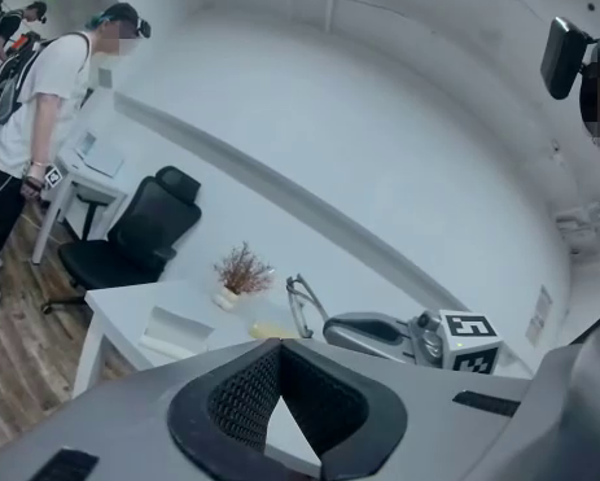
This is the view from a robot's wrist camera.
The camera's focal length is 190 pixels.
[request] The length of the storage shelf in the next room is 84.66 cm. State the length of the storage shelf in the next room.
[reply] The storage shelf in the next room is 84.66 cm long.
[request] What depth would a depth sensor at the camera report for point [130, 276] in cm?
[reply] 89.6
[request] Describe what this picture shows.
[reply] A tilted wide-angle view of a white room shows a desk with a dried plant and a cube on it, an office chair, and a person in a white T-shirt standing at the left, with part of a gripper in the foreground.
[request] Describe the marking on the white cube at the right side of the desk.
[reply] The cube has black-and-white square marker patterns on its faces.
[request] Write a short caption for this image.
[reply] Tilted gripper view of a white office
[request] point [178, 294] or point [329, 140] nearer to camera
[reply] point [178, 294]
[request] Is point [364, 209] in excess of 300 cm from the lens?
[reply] no
